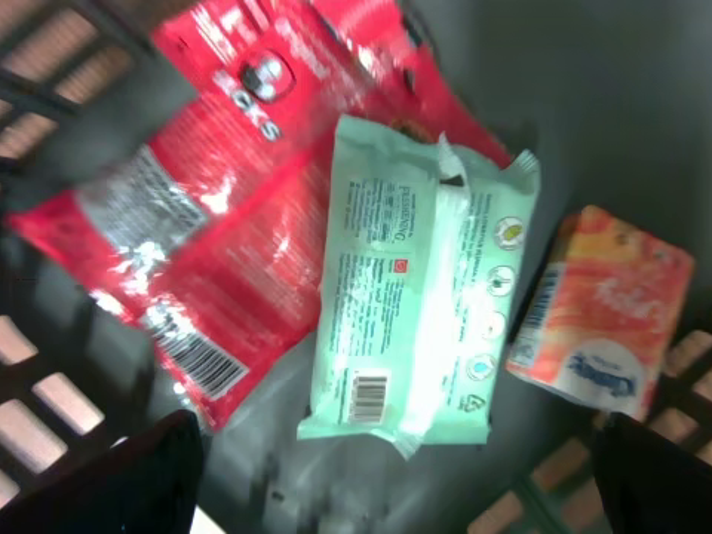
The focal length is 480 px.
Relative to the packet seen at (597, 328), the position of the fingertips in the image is lower.
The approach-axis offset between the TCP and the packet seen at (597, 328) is 3.5 inches.
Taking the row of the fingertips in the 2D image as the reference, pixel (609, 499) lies below it.
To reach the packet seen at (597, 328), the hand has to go right.
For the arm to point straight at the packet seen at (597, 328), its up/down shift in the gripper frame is 1.3 inches down.
